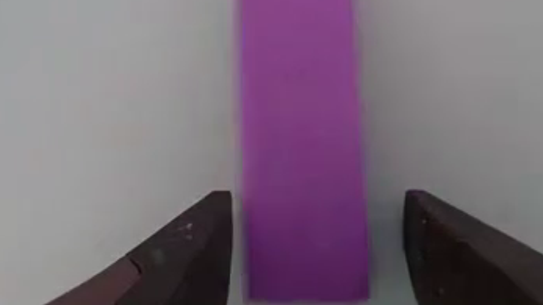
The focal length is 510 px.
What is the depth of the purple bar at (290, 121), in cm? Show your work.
True size: about 2.3 cm
Endpoints: (242, 123), (361, 119)
Size in the image = sqrt((361 - 242)^2 + (123 - 119)^2) = 119 px
Depth = focal length * true size / size in the image = 510 * 2.3 / 119 = 9.9 cm
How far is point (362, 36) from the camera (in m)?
0.11
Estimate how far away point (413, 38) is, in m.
0.11
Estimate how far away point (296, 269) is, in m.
0.10
